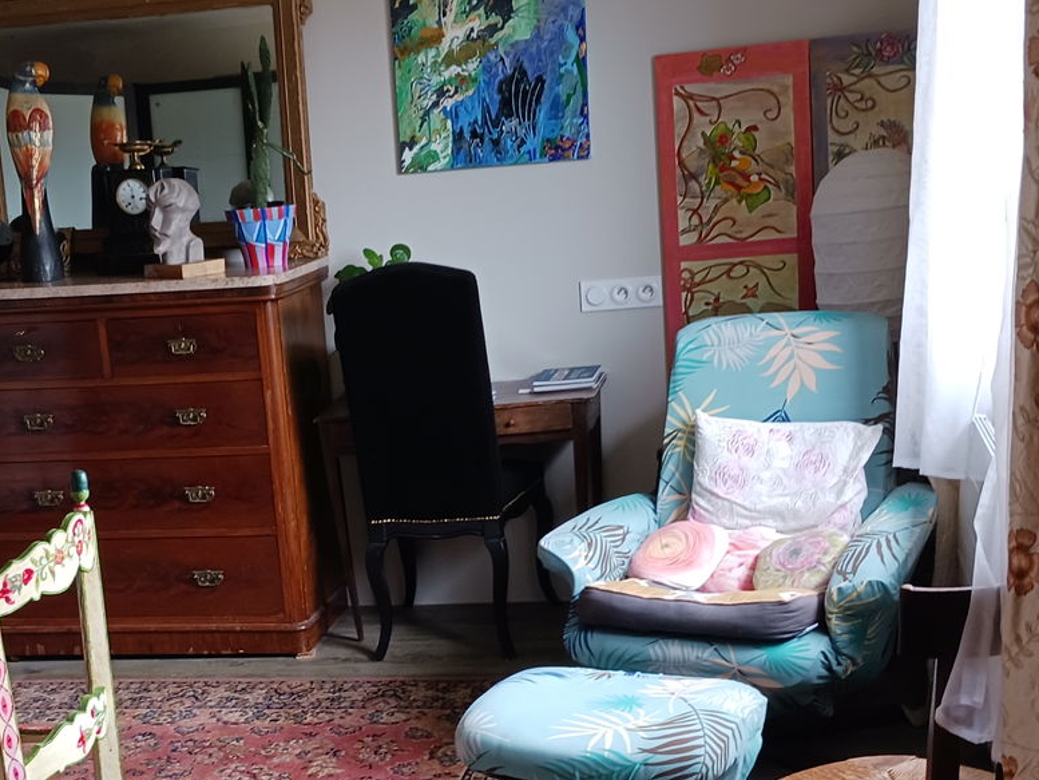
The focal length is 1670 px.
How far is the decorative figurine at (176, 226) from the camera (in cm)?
449.4
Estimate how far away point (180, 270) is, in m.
4.54
